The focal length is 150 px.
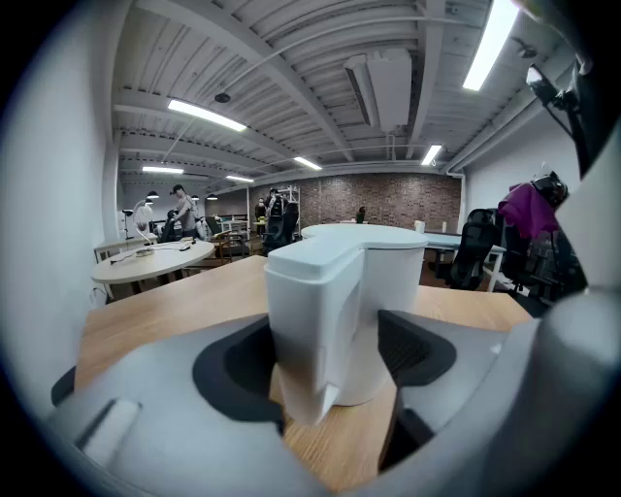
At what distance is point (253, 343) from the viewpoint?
0.190 ft

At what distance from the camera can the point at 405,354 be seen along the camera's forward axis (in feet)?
0.188

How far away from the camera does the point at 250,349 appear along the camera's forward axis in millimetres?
56

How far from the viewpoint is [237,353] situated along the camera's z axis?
1.95 inches

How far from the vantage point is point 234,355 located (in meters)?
0.048
